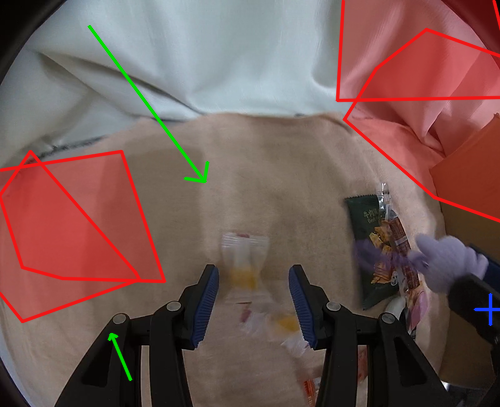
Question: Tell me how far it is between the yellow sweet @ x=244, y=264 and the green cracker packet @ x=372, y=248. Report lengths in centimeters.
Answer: They're about 10.7 centimetres apart.

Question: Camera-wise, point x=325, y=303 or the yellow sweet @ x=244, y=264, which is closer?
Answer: Closer: point x=325, y=303

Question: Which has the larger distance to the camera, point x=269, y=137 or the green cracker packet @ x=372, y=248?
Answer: Looks like point x=269, y=137.

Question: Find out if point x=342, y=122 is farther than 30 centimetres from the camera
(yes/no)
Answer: no

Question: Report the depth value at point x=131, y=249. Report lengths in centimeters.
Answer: Roughly 12.8 centimetres from the viewpoint.

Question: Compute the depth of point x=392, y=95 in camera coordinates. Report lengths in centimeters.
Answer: Estimated at 16.0 centimetres.

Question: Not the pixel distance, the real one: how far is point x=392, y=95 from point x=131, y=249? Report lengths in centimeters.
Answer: About 33.1 centimetres apart.

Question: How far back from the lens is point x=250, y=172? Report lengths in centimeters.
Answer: Looks like 15.7 centimetres.

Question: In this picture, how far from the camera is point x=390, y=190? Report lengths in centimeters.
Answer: Maybe 16.5 centimetres.

